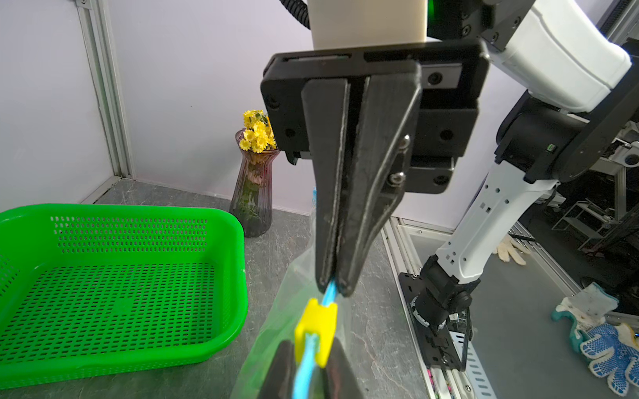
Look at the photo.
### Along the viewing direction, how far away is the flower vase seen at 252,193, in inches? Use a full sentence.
The distance from the camera to the flower vase seen at 252,193 is 22.1 inches.

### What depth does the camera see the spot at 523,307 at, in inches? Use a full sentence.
The z-distance from the camera to the spot at 523,307 is 25.9 inches.

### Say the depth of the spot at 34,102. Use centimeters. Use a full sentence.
The spot at 34,102 has a depth from the camera of 43.9 centimeters.

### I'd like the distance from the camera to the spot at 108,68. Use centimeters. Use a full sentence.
From the lens, the spot at 108,68 is about 56.0 centimeters away.

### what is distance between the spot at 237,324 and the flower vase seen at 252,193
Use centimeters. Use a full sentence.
Measured in 3D, the distance from the spot at 237,324 to the flower vase seen at 252,193 is 27.9 centimeters.

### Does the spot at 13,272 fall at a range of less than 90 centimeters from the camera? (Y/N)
Y.

